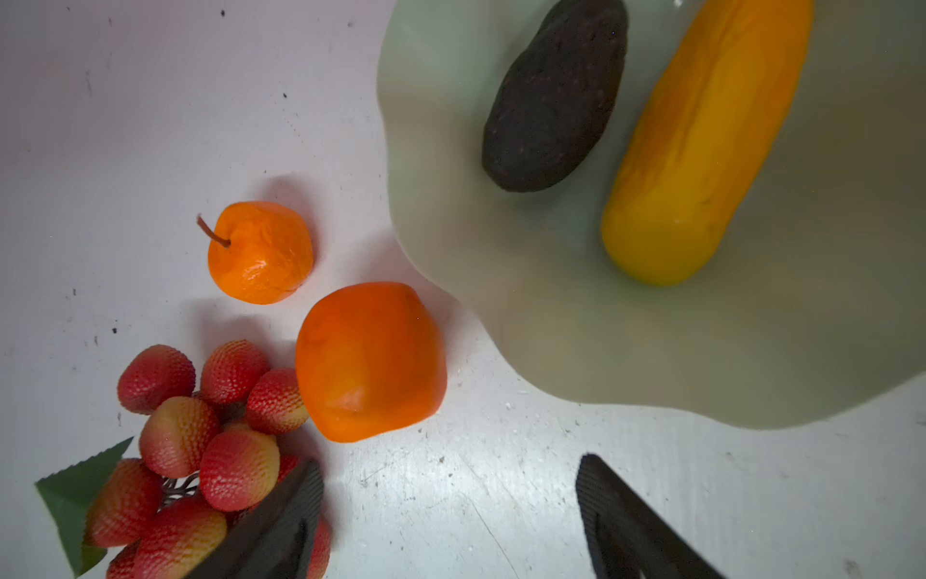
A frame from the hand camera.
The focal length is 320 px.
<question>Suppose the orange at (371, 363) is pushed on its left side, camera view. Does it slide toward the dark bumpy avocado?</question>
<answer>yes</answer>
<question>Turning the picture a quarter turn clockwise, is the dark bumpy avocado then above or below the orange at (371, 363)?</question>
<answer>below</answer>
